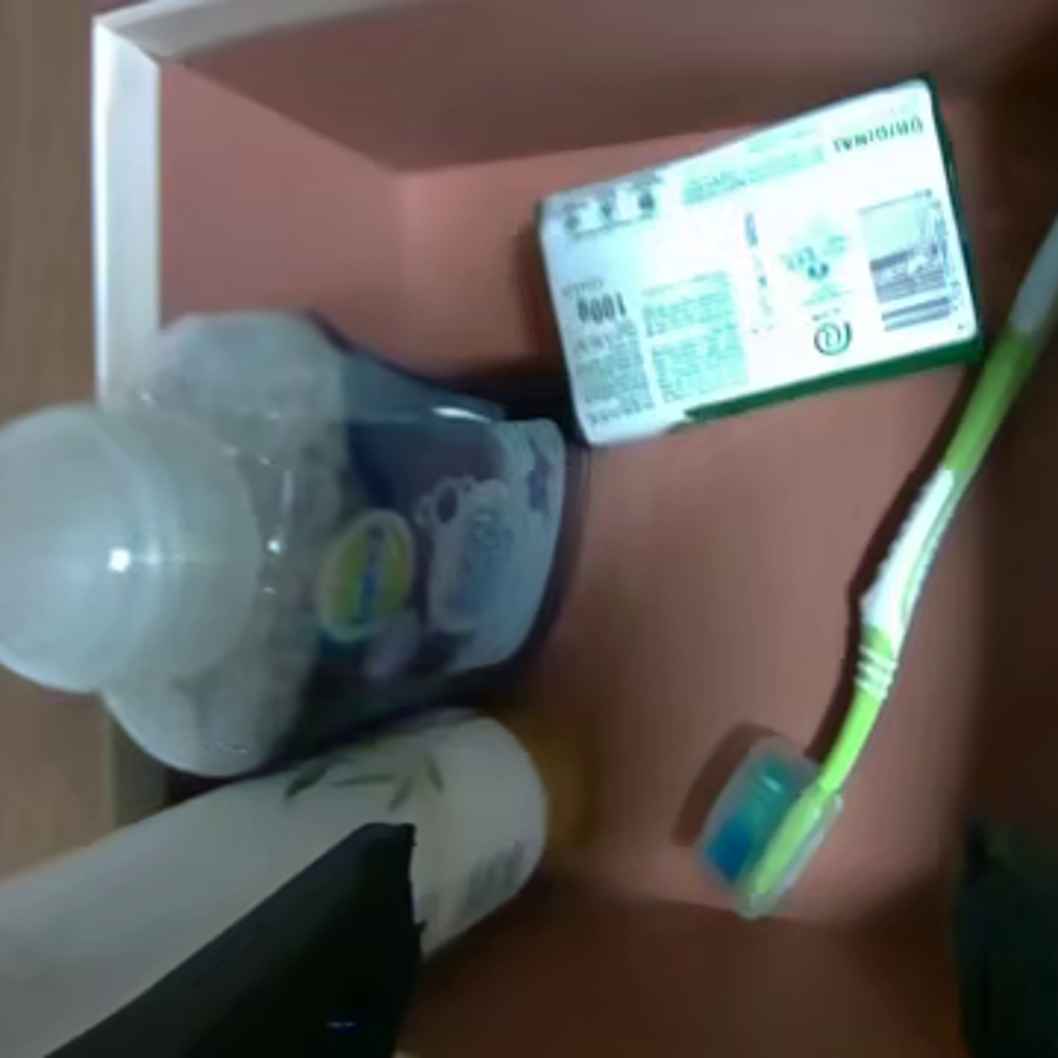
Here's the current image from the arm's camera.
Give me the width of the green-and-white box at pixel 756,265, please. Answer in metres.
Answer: approximately 0.053 m
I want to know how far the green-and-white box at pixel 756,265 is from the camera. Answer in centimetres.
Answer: approximately 19.5 cm
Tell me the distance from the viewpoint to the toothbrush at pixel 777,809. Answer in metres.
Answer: approximately 0.219 m
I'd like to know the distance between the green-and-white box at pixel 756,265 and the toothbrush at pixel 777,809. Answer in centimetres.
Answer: approximately 12.1 cm
